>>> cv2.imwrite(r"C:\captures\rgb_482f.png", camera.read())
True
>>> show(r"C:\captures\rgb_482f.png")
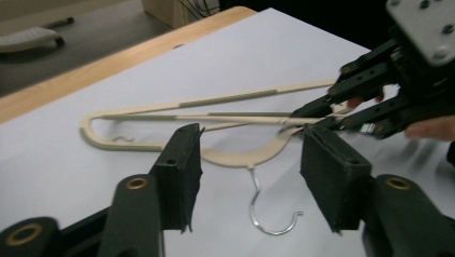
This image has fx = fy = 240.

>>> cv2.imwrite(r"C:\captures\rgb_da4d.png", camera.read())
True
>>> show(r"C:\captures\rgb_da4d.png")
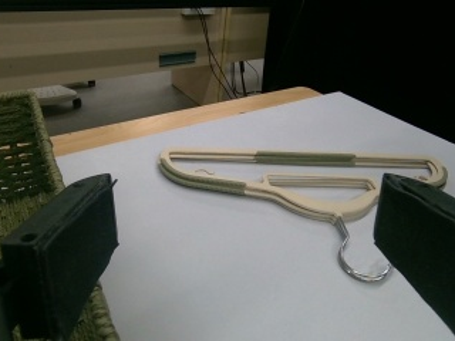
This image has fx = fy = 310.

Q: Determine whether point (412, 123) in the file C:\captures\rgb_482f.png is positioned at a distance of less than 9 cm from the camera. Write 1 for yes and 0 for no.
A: 0
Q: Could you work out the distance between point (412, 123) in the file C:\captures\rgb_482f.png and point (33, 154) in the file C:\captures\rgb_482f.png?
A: Straight line: 39.5 cm.
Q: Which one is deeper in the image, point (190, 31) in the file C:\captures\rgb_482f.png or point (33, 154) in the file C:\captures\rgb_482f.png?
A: Point (190, 31) in the file C:\captures\rgb_482f.png is more distant.
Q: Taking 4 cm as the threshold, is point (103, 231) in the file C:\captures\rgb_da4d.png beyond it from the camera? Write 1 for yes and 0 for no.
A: 1
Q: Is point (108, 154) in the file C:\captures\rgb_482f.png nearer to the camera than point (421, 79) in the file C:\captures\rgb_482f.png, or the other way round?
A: Closer: point (421, 79) in the file C:\captures\rgb_482f.png
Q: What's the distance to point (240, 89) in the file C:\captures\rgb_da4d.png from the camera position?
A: That's 201.0 cm.
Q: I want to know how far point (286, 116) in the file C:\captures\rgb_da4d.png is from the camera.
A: Depth: 58.7 cm.
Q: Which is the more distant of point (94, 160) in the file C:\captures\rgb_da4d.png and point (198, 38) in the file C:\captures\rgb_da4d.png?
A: Point (198, 38) in the file C:\captures\rgb_da4d.png is farther.
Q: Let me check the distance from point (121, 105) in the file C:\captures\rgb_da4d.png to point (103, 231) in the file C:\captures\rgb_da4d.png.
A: Roughly 195.0 cm in a straight line.
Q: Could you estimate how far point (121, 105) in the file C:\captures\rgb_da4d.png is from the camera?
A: Close to 188.4 cm.
